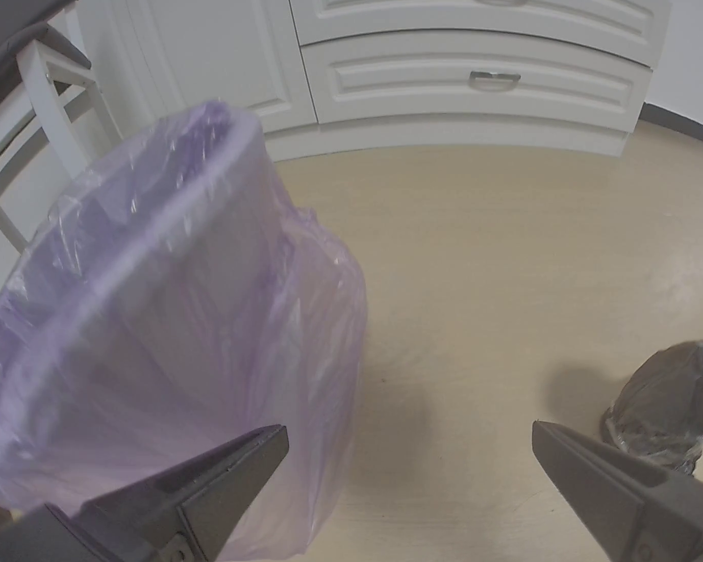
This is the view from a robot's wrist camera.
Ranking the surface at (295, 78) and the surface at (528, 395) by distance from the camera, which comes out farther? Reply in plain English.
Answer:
The surface at (295, 78) is the more distant one.
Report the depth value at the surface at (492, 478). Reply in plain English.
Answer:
173 millimetres or so.
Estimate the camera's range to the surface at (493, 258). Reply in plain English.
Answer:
Roughly 328 millimetres from the viewpoint.
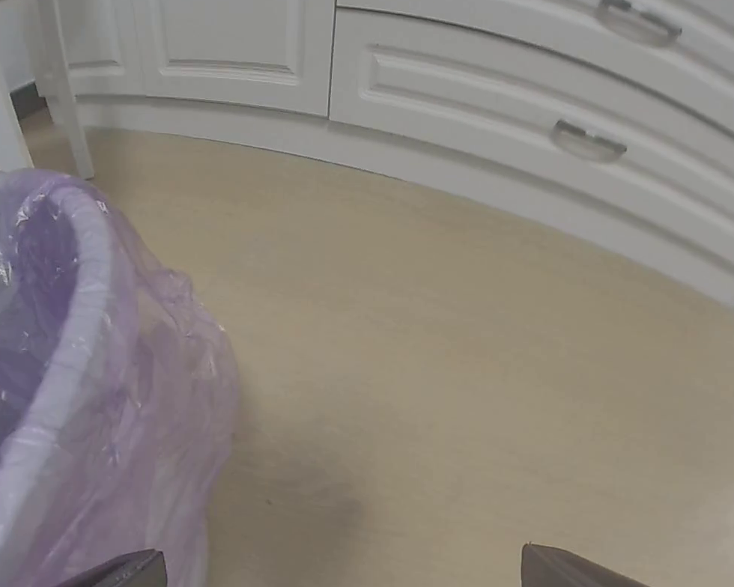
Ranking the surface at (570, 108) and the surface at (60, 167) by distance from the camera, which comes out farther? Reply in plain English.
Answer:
The surface at (60, 167) is the more distant one.
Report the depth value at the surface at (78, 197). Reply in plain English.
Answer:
116 millimetres or so.
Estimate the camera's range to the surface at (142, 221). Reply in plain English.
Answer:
Roughly 517 millimetres from the viewpoint.
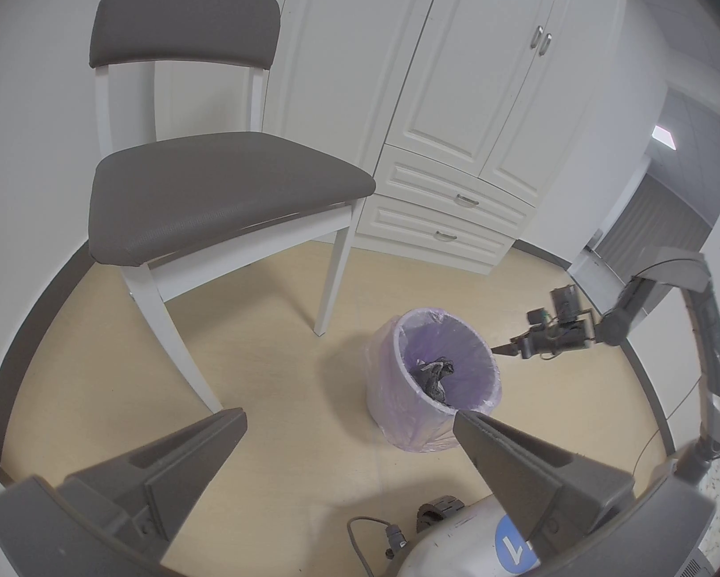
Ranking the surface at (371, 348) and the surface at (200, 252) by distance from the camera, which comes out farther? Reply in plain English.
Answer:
The surface at (371, 348) is the more distant one.
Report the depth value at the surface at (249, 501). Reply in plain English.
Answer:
303 millimetres or so.
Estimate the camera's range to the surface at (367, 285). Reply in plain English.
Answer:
Roughly 854 millimetres from the viewpoint.
